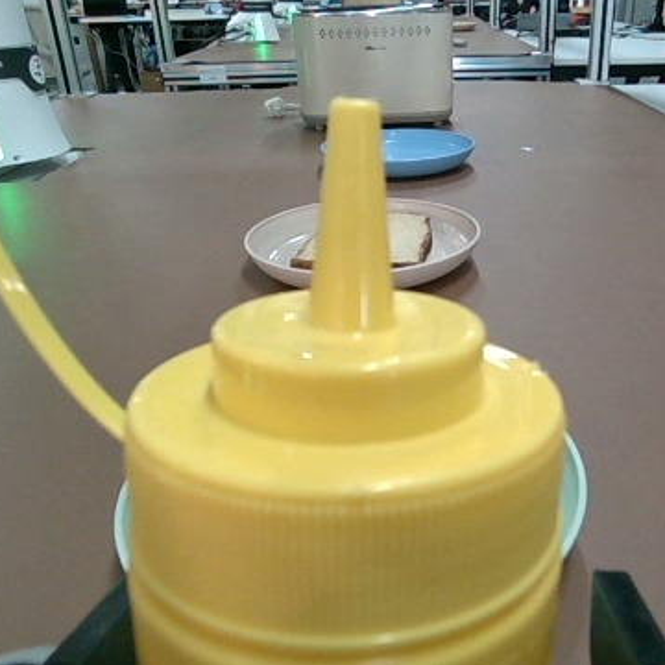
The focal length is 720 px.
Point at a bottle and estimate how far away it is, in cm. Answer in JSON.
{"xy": [346, 464], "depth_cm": 9.5}
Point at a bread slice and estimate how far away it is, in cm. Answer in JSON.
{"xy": [412, 237], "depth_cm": 62.0}
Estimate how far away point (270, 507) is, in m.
0.09
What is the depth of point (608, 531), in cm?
31.5
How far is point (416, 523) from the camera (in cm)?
9.4
